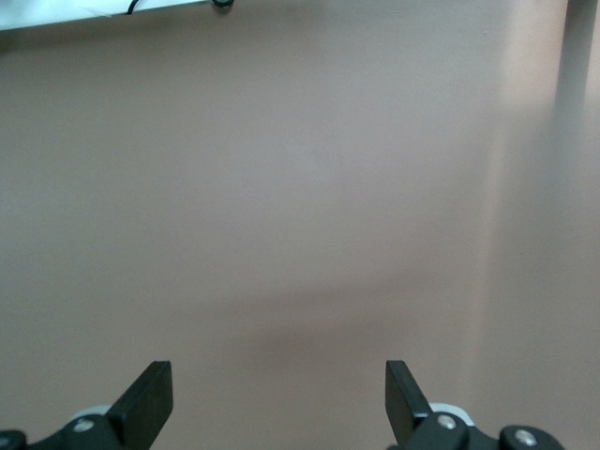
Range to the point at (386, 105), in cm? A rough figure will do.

59 cm

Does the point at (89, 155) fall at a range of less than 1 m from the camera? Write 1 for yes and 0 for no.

1

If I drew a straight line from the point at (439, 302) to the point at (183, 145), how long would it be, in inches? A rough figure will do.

19 in

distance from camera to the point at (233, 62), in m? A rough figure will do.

0.59 m

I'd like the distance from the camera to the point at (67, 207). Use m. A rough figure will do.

0.60 m

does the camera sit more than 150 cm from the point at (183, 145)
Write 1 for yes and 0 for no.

0

